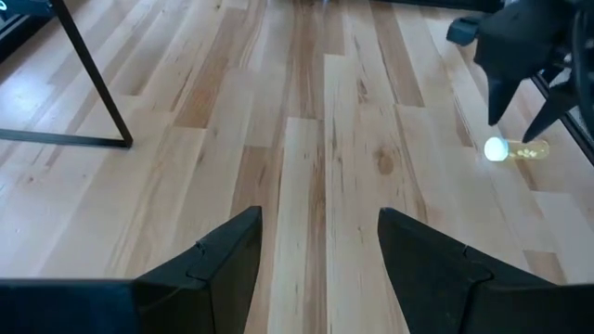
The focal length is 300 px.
Input: Camera distance of pixel (405, 19)?
A: 44.4in
B: 65.0in
C: 30.3in
D: 20.7in
Output: D
Input: how far away is pixel (500, 270) from the camera in this shot
A: 2.5in
B: 0.7in
C: 4.6in
D: 1.3in
Output: A
Input: ok so pixel (40, 160) and pixel (231, 59), which one is further away from the camera in this shot
A: pixel (231, 59)
B: pixel (40, 160)
Output: A
